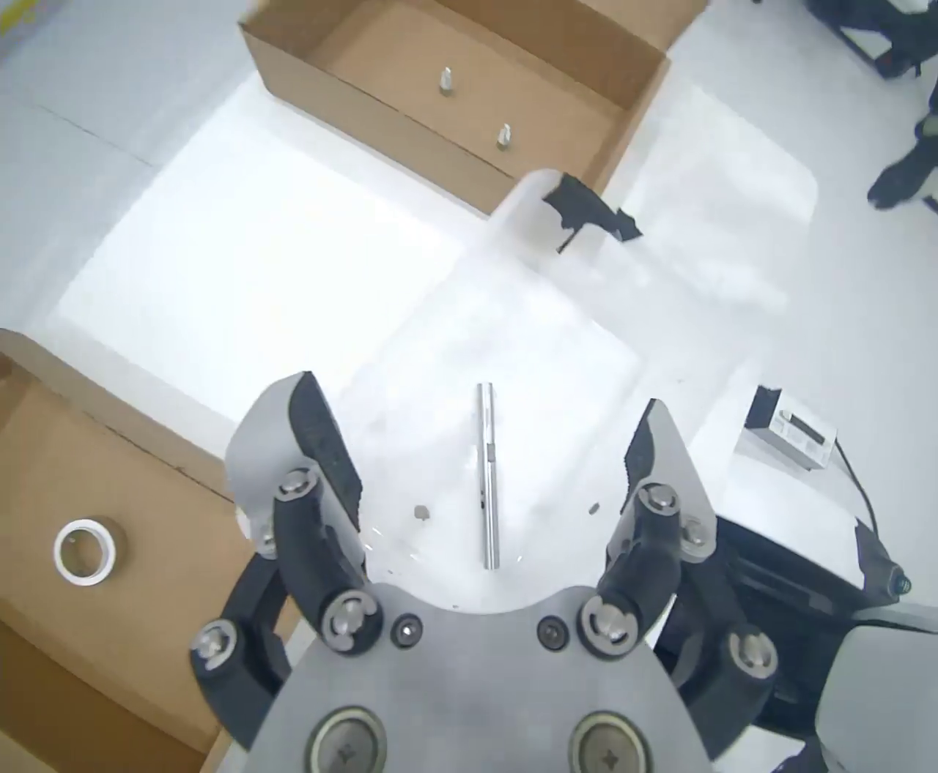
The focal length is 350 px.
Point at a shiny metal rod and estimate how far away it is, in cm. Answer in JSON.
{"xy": [486, 398], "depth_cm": 31.1}
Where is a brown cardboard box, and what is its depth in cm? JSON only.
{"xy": [571, 73], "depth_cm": 36.2}
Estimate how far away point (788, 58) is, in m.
1.322
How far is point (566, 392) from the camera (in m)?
0.324
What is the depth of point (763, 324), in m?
0.365
